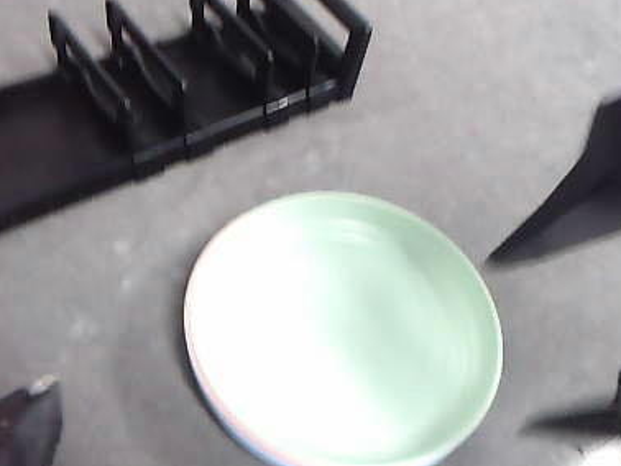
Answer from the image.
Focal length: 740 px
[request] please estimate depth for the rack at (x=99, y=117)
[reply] 22.8 inches
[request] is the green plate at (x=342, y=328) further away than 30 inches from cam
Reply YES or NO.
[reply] NO
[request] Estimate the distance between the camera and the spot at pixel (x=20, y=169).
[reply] 21.2 inches
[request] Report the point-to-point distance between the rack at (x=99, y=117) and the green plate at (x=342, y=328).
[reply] 9.8 inches
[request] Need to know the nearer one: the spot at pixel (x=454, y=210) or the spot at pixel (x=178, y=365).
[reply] the spot at pixel (x=178, y=365)
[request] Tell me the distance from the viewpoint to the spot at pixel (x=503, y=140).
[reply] 26.5 inches
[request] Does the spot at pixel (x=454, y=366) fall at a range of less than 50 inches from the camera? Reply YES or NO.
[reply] YES
